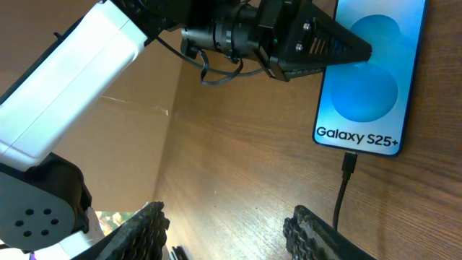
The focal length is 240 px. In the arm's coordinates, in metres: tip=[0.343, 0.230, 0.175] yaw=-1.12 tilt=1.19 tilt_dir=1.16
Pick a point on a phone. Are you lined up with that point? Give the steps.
Phone: at (366, 89)
Going straight down, the gripper lands at: (427, 217)
Error right in the picture ~ -0.009 m
Error up in the picture ~ 0.111 m
Picture right, in the arm's axes = (cos(yaw), sin(yaw)) = (cos(-1.12), sin(-1.12)) = (0.436, -0.900)
Picture up, in the arm's axes = (-sin(yaw), cos(yaw)) = (0.900, 0.436)
Move = error right * picture right + error up * picture up = -0.009 * (0.436, -0.900) + 0.111 * (0.900, 0.436) = (0.096, 0.056) m
Target = tip + move = (0.343, 0.230) + (0.096, 0.056) = (0.439, 0.286) m
Distance to move = sqrt(0.096**2 + 0.056**2) = 0.111 m
Lined up (within 0.02 m)? 0.111 >= 0.02, so no
